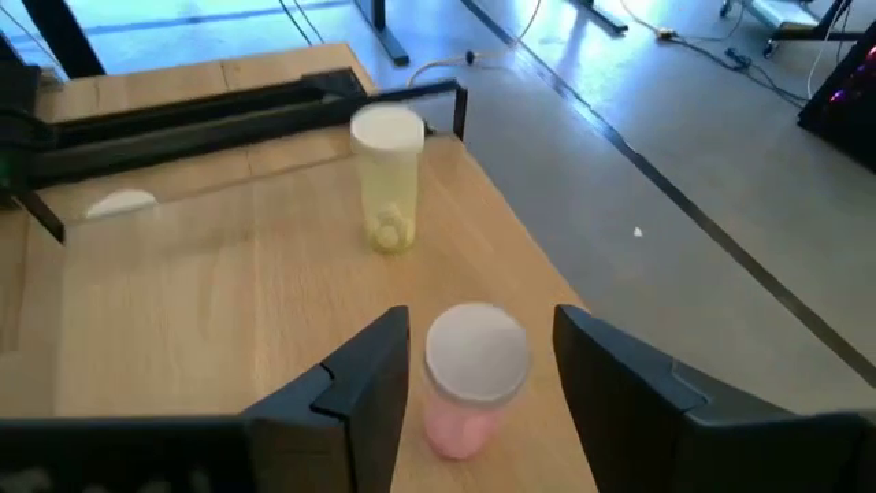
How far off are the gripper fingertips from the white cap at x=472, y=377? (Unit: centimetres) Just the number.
1.3

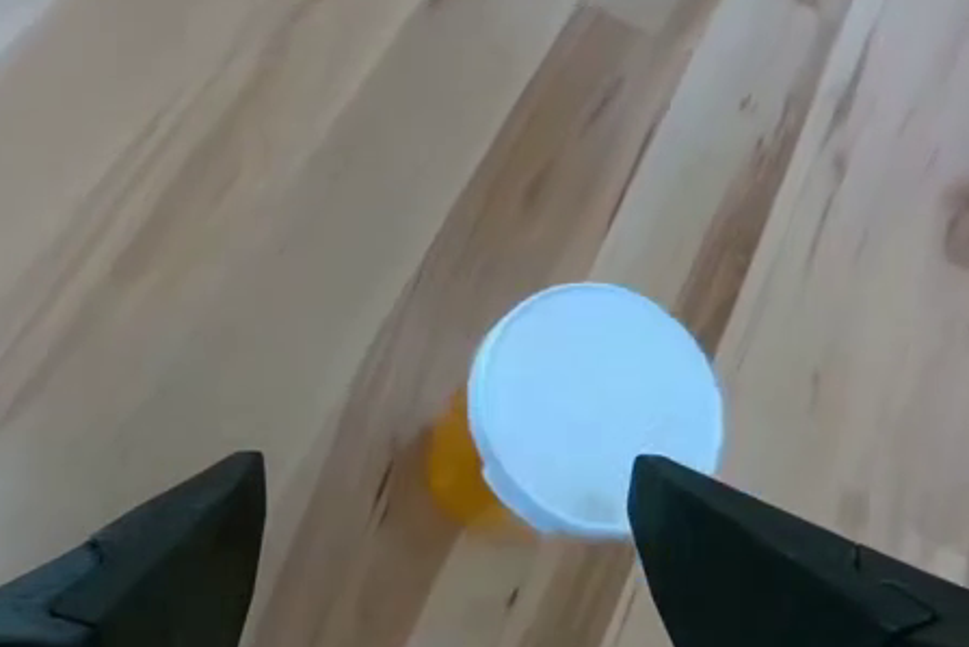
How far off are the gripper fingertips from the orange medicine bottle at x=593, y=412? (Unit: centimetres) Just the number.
2.6

